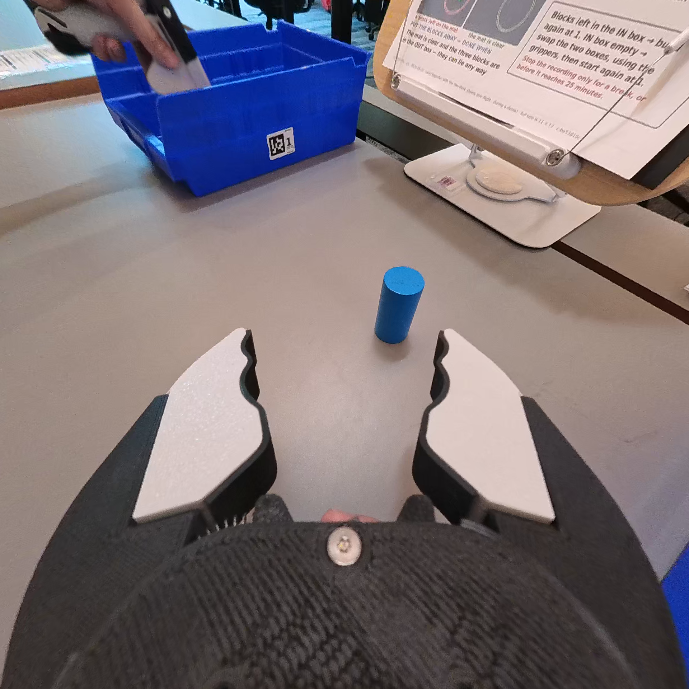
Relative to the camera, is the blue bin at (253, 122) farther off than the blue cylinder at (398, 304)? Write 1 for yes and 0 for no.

1

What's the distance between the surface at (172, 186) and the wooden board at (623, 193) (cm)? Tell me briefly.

~46.9 centimetres

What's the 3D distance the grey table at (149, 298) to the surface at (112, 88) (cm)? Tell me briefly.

Roughly 33.8 centimetres in a straight line.

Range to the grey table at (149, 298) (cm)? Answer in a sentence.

It's roughly 27.0 centimetres from the lens.

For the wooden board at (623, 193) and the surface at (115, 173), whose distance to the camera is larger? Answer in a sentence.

The surface at (115, 173) is further away.

